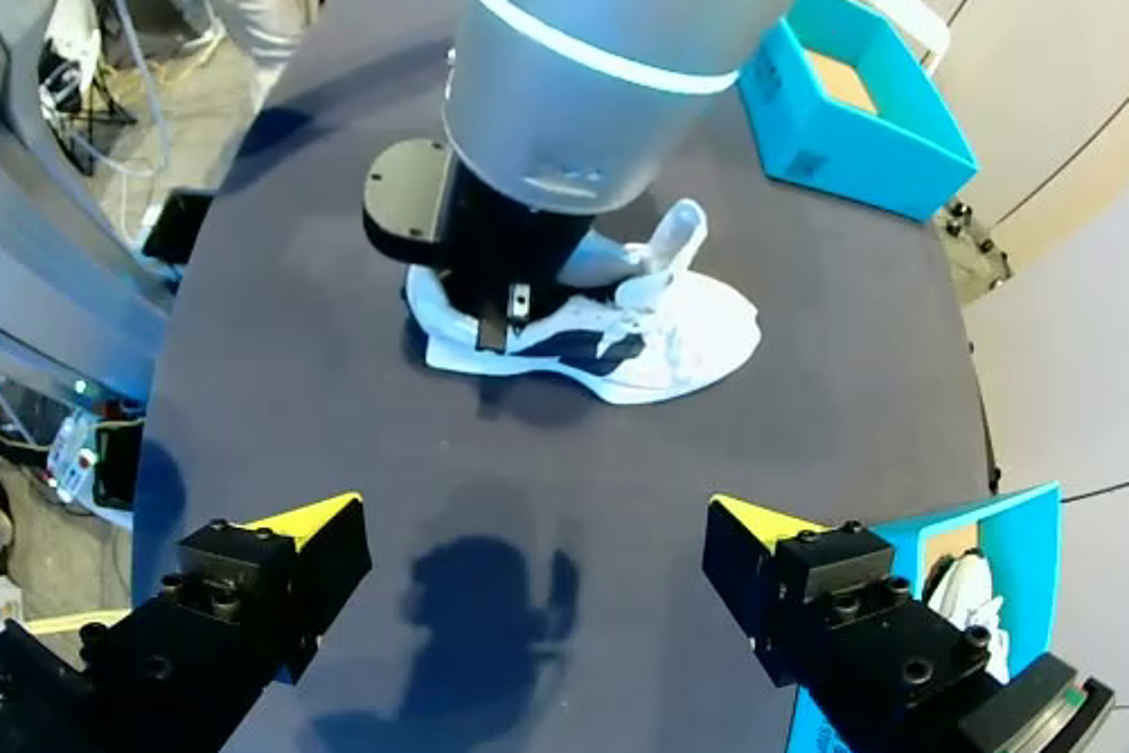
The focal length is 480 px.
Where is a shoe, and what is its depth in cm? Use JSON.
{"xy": [674, 330], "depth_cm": 35.1}
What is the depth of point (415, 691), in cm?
29.2
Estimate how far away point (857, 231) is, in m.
0.50
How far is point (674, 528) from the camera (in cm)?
35.9
